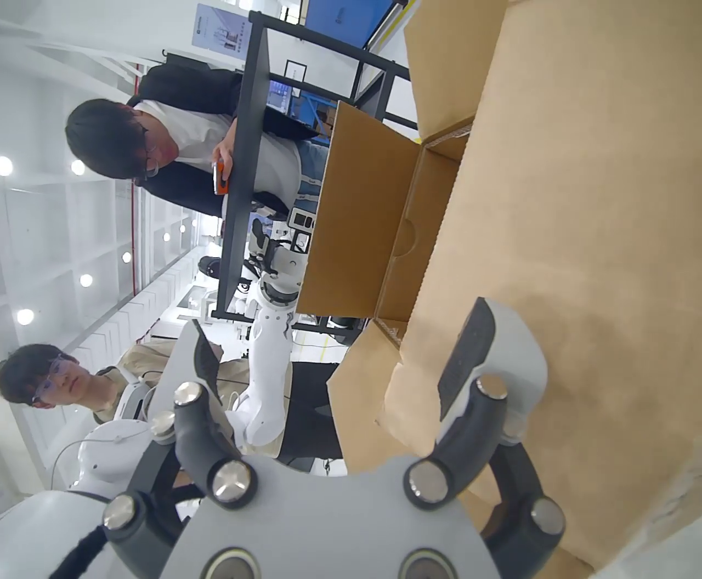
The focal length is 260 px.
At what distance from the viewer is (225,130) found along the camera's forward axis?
2.617ft

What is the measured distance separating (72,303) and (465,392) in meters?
5.18

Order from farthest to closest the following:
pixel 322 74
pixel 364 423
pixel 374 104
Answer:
1. pixel 322 74
2. pixel 374 104
3. pixel 364 423

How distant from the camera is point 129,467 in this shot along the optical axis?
41.5 centimetres

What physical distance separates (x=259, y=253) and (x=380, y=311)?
17.2 centimetres

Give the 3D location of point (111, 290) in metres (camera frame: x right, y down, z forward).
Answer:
(-3.798, -0.047, 4.188)

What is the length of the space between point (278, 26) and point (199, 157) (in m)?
0.44

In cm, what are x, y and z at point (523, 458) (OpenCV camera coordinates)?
(5.2, 4.7, 7.3)

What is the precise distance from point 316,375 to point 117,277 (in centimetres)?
493.1

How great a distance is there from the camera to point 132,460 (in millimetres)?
424

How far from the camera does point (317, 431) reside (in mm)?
901

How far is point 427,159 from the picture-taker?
278 mm

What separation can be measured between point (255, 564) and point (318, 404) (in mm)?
983

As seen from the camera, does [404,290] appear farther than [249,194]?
No

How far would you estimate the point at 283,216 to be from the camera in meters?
1.07

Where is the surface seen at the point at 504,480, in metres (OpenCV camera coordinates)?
(0.045, 0.052, 0.071)

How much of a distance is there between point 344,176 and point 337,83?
3539 mm

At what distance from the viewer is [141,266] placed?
4516mm

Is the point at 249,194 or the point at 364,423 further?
the point at 249,194

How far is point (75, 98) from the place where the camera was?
301.3cm

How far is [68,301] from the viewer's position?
11.413 ft

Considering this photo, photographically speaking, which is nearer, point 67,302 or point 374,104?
point 374,104

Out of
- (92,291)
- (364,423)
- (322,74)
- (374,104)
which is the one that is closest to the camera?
(364,423)
